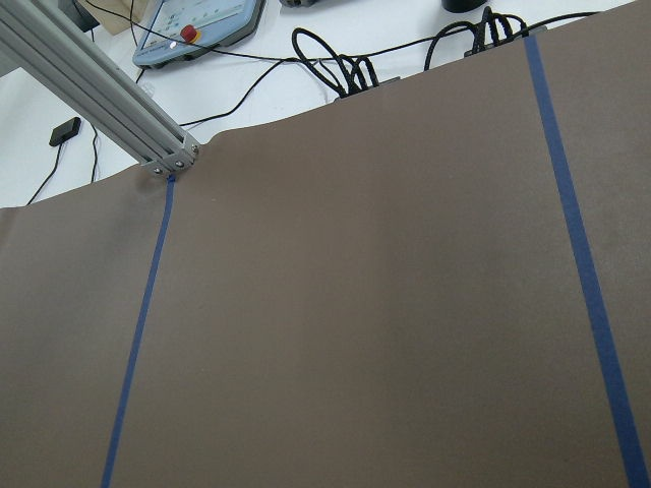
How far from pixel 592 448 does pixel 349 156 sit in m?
0.303

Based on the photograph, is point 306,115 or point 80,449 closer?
point 80,449

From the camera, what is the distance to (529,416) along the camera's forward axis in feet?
0.938

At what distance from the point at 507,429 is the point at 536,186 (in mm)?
177

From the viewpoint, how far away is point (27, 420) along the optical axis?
1.572 feet

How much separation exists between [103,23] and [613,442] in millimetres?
1189

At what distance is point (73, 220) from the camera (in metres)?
0.617

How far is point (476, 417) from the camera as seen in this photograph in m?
0.298

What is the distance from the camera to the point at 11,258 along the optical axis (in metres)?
0.641

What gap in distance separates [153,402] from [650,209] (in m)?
0.419

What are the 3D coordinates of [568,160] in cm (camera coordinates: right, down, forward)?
(18.2, -6.2, 35.2)

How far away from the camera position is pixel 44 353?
51.8 cm

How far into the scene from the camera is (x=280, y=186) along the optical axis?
1.557 feet

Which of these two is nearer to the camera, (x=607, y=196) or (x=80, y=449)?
(x=607, y=196)

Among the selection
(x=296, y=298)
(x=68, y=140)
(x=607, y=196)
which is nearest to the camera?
(x=607, y=196)

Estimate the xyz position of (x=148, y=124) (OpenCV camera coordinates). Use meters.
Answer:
(-0.191, -0.127, 0.504)

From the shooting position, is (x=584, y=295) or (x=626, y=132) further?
(x=626, y=132)

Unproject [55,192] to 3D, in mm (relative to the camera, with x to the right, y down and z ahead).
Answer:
(-508, -93, 880)

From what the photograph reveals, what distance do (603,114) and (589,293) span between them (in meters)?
0.147

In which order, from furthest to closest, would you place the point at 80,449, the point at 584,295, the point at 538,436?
the point at 80,449
the point at 584,295
the point at 538,436

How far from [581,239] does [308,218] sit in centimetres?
22.5

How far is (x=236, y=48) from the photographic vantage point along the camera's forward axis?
804 mm

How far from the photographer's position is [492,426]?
0.292m
